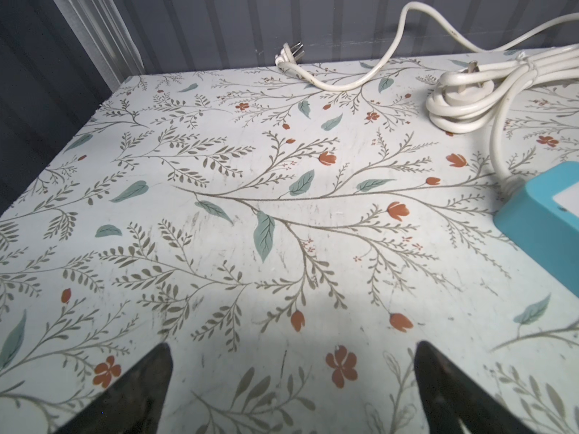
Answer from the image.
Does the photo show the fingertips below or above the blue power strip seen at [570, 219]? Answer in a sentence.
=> In the photo, the fingertips are below the blue power strip seen at [570, 219].
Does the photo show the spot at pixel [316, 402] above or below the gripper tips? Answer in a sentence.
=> The spot at pixel [316, 402] appears below the gripper tips in the photo.
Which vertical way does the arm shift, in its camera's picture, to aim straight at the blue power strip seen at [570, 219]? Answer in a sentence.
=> To aim directly at the blue power strip seen at [570, 219], the end effector must shift, in its own camera frame, up.
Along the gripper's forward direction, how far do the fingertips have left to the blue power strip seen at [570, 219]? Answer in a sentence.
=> The blue power strip seen at [570, 219] lies ahead of the gripper tips, along the gripper axis, by 51 mm.
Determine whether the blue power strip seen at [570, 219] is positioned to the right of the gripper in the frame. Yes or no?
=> Yes
